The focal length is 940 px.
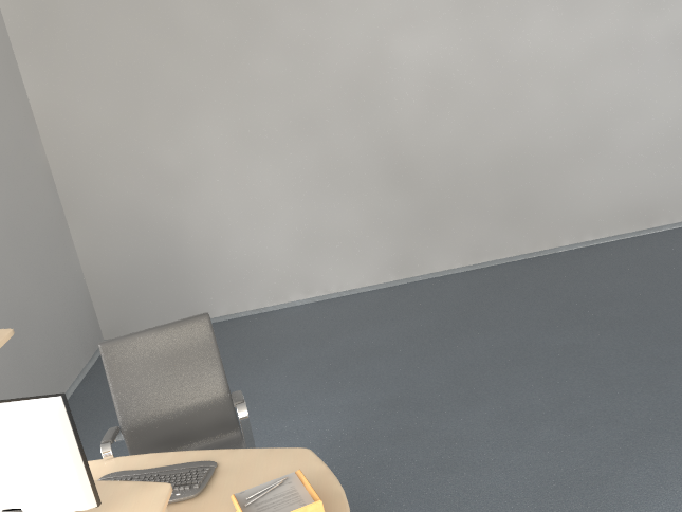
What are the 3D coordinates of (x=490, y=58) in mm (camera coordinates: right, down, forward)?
(1073, -1419, 6730)

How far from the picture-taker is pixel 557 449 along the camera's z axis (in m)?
4.38

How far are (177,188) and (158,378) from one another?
3.26 meters

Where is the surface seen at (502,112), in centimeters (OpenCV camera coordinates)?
(118, -105, 684)

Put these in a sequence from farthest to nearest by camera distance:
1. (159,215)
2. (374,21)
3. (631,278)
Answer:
(159,215)
(374,21)
(631,278)

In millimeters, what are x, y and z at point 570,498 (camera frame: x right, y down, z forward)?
(972, 1027, 3975)

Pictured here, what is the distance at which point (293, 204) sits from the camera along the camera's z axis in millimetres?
7078

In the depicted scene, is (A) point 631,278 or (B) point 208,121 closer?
(A) point 631,278

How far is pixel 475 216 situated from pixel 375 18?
5.37ft

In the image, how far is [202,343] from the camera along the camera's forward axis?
13.3 ft

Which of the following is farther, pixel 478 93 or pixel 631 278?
pixel 478 93

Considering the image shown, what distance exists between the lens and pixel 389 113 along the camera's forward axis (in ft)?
22.5

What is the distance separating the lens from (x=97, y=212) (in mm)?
7139

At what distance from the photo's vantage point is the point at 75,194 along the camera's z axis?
23.3ft

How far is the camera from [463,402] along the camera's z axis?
5.06m

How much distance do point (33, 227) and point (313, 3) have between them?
252cm

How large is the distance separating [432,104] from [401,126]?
0.92 ft

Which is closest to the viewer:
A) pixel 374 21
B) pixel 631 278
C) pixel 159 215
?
pixel 631 278

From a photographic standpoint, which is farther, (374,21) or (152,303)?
(152,303)

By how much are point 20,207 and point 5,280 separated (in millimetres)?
663

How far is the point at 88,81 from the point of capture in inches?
270

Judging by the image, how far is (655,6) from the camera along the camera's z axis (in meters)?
6.59

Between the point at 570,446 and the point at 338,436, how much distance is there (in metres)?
1.25
